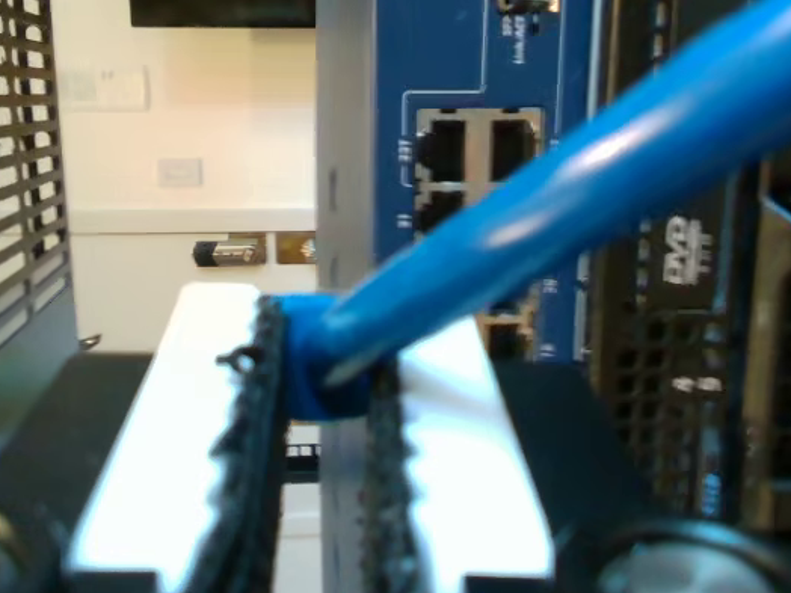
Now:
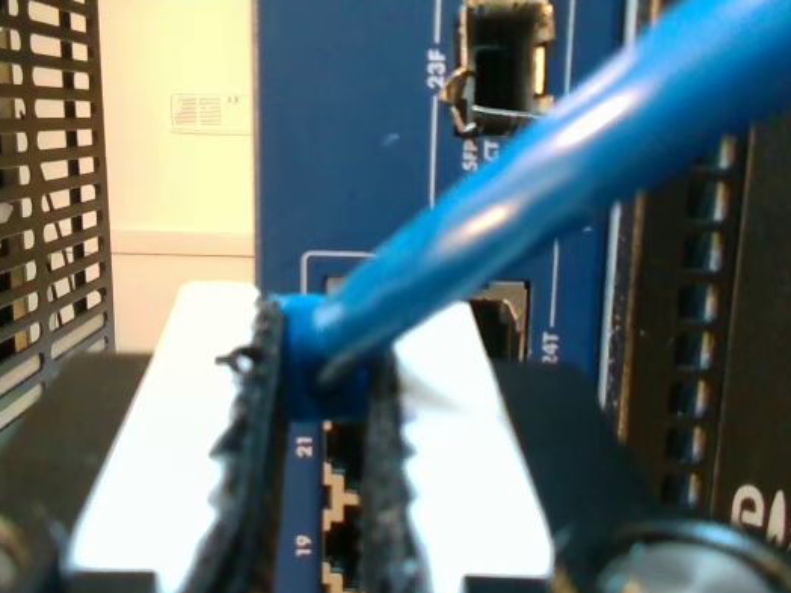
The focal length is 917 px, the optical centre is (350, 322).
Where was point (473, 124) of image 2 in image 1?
[510, 5]
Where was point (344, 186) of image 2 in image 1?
[430, 47]
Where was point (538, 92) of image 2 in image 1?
out of view
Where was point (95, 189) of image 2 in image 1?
[46, 139]
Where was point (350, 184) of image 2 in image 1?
[434, 46]
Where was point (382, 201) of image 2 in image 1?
[453, 56]
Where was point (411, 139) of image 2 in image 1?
[471, 16]
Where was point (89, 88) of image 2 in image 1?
[37, 45]
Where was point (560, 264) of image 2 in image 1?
[560, 96]
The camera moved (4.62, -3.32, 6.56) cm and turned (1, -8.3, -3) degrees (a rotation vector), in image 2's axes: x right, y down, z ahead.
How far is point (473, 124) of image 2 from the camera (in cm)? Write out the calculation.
In image 1: (510, 5)
Lens distortion: small
With the camera's turn undone = (510, 5) rotated by (-1, 8.3, 3) degrees = (667, 24)
Parallax in x = 667 - 473 = 194 px
Pixels from centre = 667 - 350 = 317 px
Depth = (focal length · move right - pixels from centre · move ahead) / parallax = (917 · 4.62 - 317 · 6.56) / 194 = (4236.54 - 2079.52) / 194 = 2157.02 / 194 = 11.1 cm
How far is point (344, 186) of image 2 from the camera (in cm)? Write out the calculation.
In image 1: (430, 47)
Lens distortion: small
With the camera's turn undone = (430, 47) rotated by (-1, 8.3, 3) degrees = (580, 66)
Parallax in x = 580 - 344 = 236 px
Pixels from centre = 580 - 350 = 230 px
Depth = (focal length · move right - pixels from centre · move ahead) / parallax = (917 · 4.62 - 230 · 6.56) / 236 = (4236.54 - 1508.8) / 236 = 2727.74 / 236 = 11.6 cm
